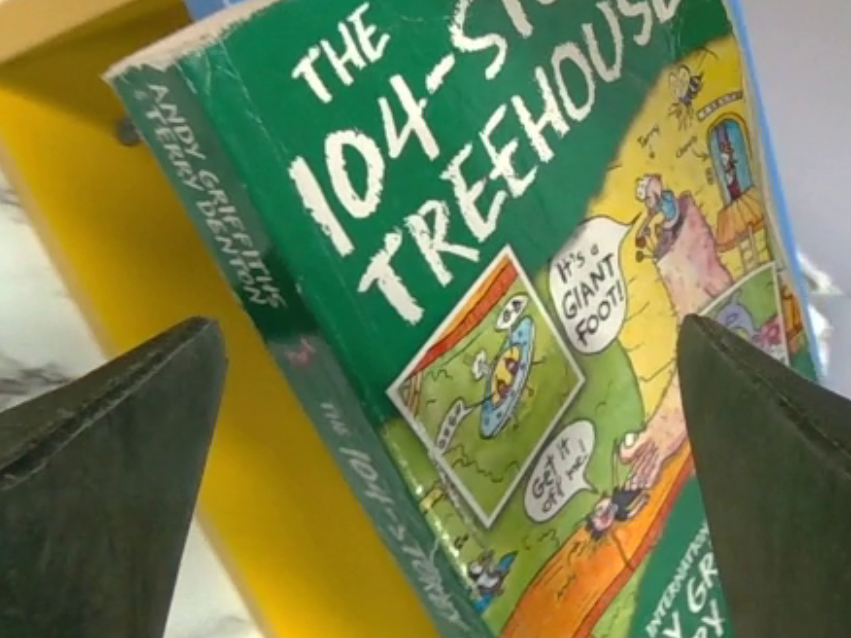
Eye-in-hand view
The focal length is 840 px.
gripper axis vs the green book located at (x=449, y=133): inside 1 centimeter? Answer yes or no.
No
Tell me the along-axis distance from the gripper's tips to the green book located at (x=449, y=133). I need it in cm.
Roughly 2.6 centimeters ahead of the tips.
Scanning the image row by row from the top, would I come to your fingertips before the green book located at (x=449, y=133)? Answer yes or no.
No.
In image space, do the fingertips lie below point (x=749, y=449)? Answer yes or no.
No.
